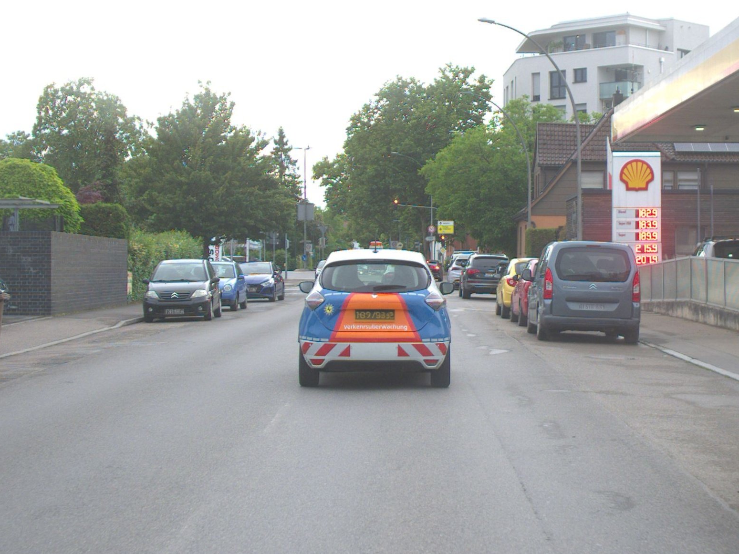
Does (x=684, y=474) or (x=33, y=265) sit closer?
(x=684, y=474)

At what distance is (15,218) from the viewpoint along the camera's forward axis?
43.5 metres

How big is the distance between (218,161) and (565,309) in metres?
45.3

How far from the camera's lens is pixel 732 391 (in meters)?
19.1

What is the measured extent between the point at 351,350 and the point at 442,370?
3.24 ft

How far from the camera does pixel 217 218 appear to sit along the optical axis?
7085 centimetres

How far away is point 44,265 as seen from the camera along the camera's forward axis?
126 ft

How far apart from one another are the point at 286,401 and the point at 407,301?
5.80ft

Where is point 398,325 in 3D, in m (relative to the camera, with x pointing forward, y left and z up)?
(17.37, -0.31, -0.52)

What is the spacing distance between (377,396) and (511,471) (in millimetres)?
6002

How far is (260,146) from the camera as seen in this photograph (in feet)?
236

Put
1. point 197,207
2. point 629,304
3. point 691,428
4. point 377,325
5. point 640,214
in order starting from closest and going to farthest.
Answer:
point 691,428
point 377,325
point 629,304
point 640,214
point 197,207

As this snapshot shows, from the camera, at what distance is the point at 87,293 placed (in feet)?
134

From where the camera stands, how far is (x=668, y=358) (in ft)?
80.9

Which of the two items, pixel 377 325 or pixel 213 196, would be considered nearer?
pixel 377 325

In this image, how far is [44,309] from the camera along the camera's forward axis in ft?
127

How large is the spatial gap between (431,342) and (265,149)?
181 ft

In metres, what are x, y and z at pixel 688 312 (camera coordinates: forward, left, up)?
(38.44, -7.52, -0.83)

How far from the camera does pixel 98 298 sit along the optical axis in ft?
139

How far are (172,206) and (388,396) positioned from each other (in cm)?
5448

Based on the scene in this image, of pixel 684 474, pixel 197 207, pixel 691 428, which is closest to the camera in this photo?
pixel 684 474

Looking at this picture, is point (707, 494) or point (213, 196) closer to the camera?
point (707, 494)

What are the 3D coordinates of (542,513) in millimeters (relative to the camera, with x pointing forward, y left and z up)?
(9683, -1025, -1397)
